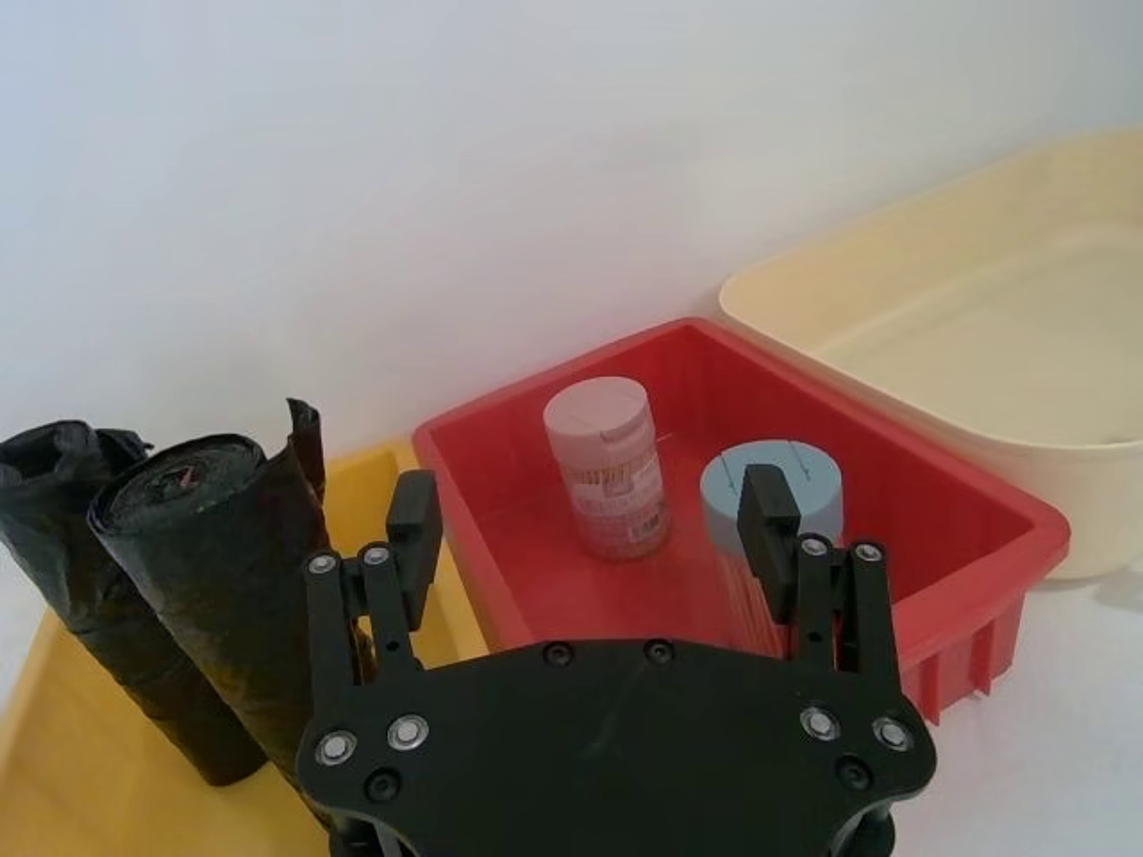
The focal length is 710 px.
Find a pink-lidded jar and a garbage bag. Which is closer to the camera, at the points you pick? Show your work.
Pink-lidded jar: pixel (606, 465), depth: about 33.5 cm
Garbage bag: pixel (52, 529), depth: about 22.8 cm
Compare the depths: 22.8 < 33.5
Answer: garbage bag
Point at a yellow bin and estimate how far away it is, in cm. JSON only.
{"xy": [72, 786], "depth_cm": 27.9}
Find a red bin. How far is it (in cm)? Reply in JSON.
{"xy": [984, 597], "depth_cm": 22.3}
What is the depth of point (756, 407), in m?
0.385
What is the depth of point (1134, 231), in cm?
51.9
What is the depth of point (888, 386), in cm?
48.1
